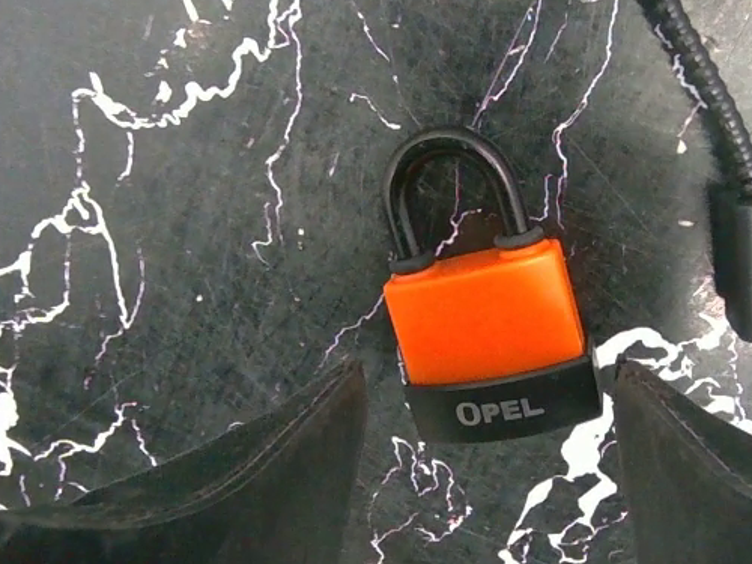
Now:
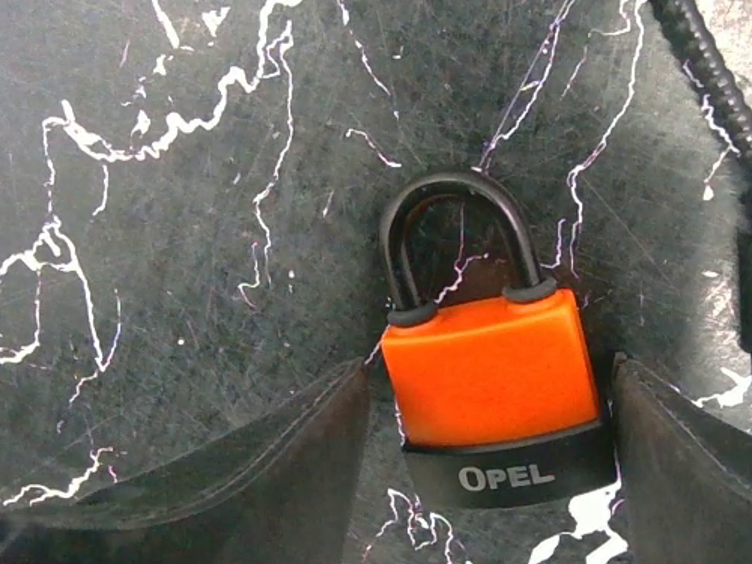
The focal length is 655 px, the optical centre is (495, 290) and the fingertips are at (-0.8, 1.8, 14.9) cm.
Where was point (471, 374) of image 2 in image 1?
[467, 315]
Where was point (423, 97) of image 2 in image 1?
[419, 62]
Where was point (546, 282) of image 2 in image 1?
[534, 230]
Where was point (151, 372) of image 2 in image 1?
[171, 328]
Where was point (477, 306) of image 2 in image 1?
[472, 256]
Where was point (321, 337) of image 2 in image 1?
[328, 291]
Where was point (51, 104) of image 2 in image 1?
[81, 76]
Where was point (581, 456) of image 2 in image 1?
[568, 389]
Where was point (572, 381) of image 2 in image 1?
[559, 320]
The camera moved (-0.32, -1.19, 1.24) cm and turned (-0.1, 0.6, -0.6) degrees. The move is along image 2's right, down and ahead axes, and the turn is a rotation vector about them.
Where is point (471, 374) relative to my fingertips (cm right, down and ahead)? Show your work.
In image 1: (467, 315)
Lens distortion: small
Corrected for the turn = (467, 315) rotated by (0.1, -0.6, 0.6) degrees = (460, 314)
Shift in y = 314 − 374 = -60 px
Pixels from centre = 314 − 290 = 24 px
Depth = (focal length × move down − pixels from centre × move ahead) / shift = (655 × (-1.19) − 24 × 1.24) / (-60) = (-779.45 − 29.76) / (-60) = -809.21 / (-60) = 13.5 cm
Right of the camera = (x − centre x) × depth / focal length = (471 − 495) × 13.5 / 655 = -0.5 cm
Down from the camera = (y − centre y) × depth / focal length = (374 − 290) × 13.5 / 655 = 1.7 cm
From the fingertips = (right, down, depth) − fingertips = (-0.5, 1.7, 13.5) − (-0.8, 1.8, 14.9) = (0.3, -0.1, -1.4) cm
Would the fingertips close on that exact spot? maybe
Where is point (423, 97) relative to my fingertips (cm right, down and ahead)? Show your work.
In image 1: (419, 62)
Lens distortion: small
Corrected for the turn = (419, 62) rotated by (0.1, -0.6, 0.6) degrees = (414, 60)
Shift in y = 60 − 97 = -37 px
Pixels from centre = 60 − 290 = -230 px
Depth = (focal length × move down − pixels from centre × move ahead) / shift = (655 × (-1.19) − (-230) × 1.24) / (-37) = (-779.45 − (-285.2)) / (-37) = -494.25 / (-37) = 13.4 cm
Right of the camera = (x − centre x) × depth / focal length = (423 − 495) × 13.4 / 655 = -1.5 cm
Down from the camera = (y − centre y) × depth / focal length = (97 − 290) × 13.4 / 655 = -3.9 cm
From the fingertips = (right, down, depth) − fingertips = (-1.5, -3.9, 13.4) − (-0.8, 1.8, 14.9) = (-0.7, -5.7, -1.5) cm
Would the fingertips close on that exact spot? no
